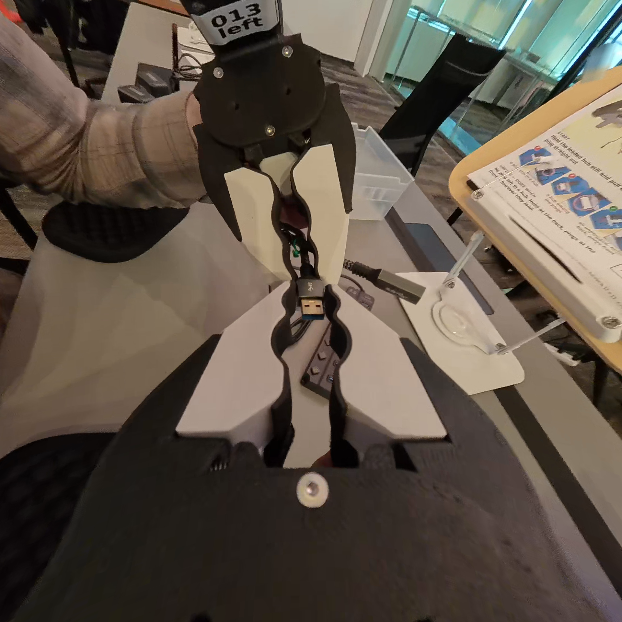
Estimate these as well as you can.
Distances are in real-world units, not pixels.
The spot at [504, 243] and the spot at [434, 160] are 330.3 cm apart.
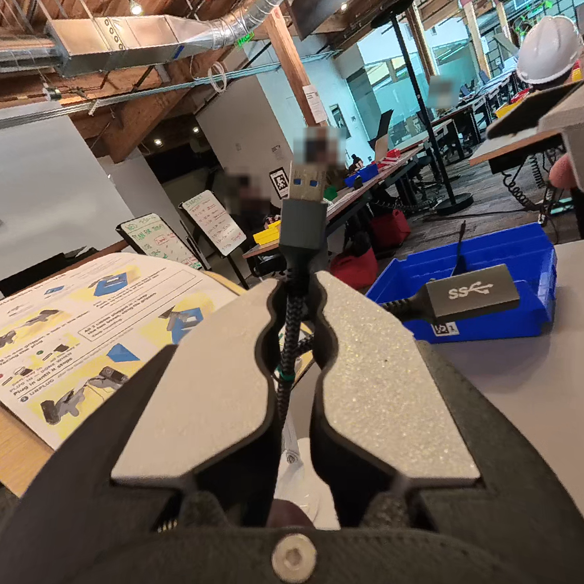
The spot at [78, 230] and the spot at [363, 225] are 328.9 cm apart.
